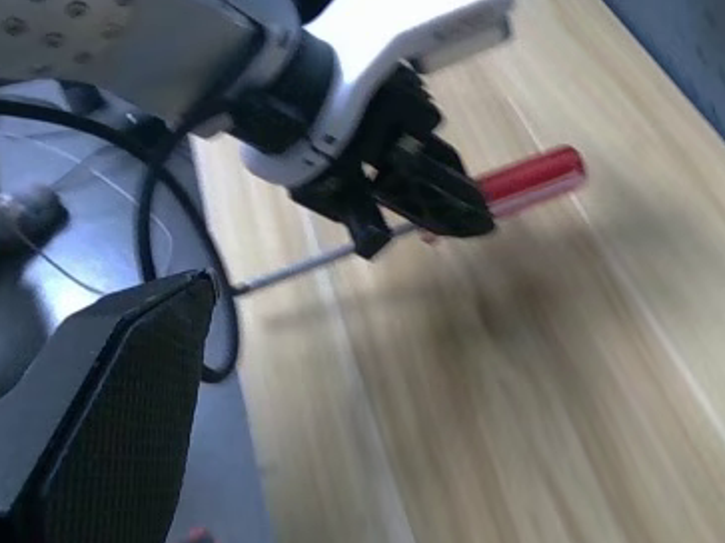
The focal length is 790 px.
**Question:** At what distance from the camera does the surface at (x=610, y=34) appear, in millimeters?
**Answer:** Depth: 509 millimeters.

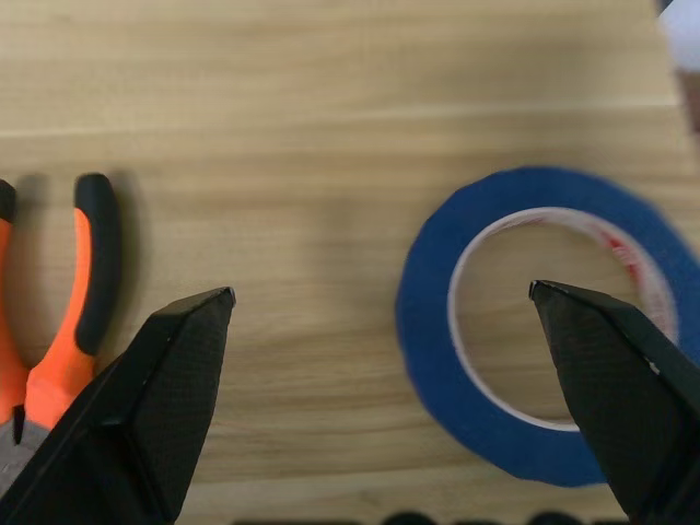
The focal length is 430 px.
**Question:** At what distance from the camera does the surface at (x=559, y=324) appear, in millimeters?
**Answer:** Depth: 93 millimeters.

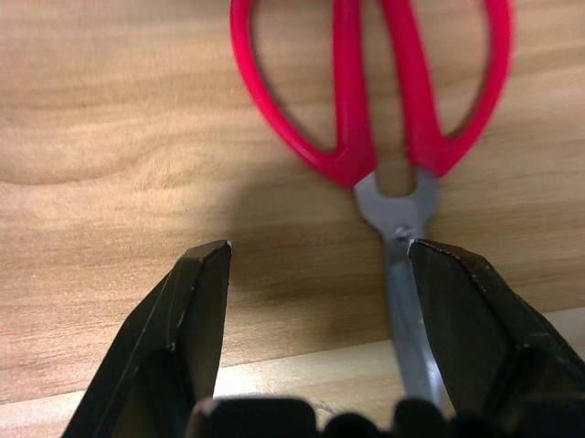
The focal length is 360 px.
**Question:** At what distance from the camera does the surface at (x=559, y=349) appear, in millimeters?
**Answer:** Depth: 62 millimeters.

